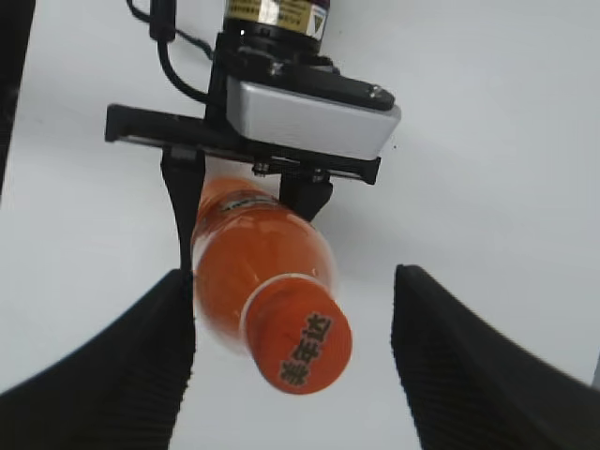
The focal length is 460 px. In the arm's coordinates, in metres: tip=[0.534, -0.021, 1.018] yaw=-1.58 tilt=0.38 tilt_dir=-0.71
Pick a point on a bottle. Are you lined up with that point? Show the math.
Bottle: at (263, 264)
Where the gripper would land: (279, 281)
Gap right in the picture ≈ 0.000 m
Gap up in the picture ≈ 0.000 m
Picture right, in the arm's axes = (cos(yaw), sin(yaw)) = (cos(-1.58), sin(-1.58)) = (-0.009, -1.000)
Picture up, in the arm's axes = (-sin(yaw), cos(yaw)) = (1.000, -0.009)
Move = gap right × picture right + gap up × picture up = 0.000 × (-0.009, -1.000) + 0.000 × (1.000, -0.009) = (0.000, 0.000) m
New position = tip + move = (0.534, -0.021) + (0.000, 0.000) = (0.534, -0.021) m
Length of the move = √(0.000² + 0.000²) = 0.000 m
Lined up (within 0.02 m)? 0.000 < 0.02, so yes
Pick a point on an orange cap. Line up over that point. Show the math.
Orange cap: at (298, 335)
Where the gripper would land: (279, 281)
Gap right in the picture ≈ 0.003 m
Gap up in the picture ≈ -0.012 m
Picture right, in the arm's axes = (cos(yaw), sin(yaw)) = (cos(-1.58), sin(-1.58)) = (-0.009, -1.000)
Picture up, in the arm's axes = (-sin(yaw), cos(yaw)) = (1.000, -0.009)
Move = gap right × picture right + gap up × picture up = 0.003 × (-0.009, -1.000) + (-0.012) × (1.000, -0.009) = (-0.012, -0.003) m
New position = tip + move = (0.534, -0.021) + (-0.012, -0.003) = (0.522, -0.024) m
Length of the move = √((-0.012)² + (-0.003)²) = 0.012 m
Lined up before moving (within 0.02 m)? 0.012 < 0.02, so yes
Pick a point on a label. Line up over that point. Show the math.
Label: at (298, 16)
Where the gripper would land: (279, 281)
Gap right in the picture ≈ 0.035 m
Gap up in the picture ≈ 0.105 m
Picture right, in the arm's axes = (cos(yaw), sin(yaw)) = (cos(-1.58), sin(-1.58)) = (-0.009, -1.000)
Picture up, in the arm's axes = (-sin(yaw), cos(yaw)) = (1.000, -0.009)
Move = gap right × picture right + gap up × picture up = 0.035 × (-0.009, -1.000) + 0.105 × (1.000, -0.009) = (0.105, -0.036) m
New position = tip + move = (0.534, -0.021) + (0.105, -0.036) = (0.639, -0.057) m
Length of the move = √(0.105² + (-0.036)²) = 0.111 m
Lined up before moving (within 0.02 m)? 0.111 ≥ 0.02, so no
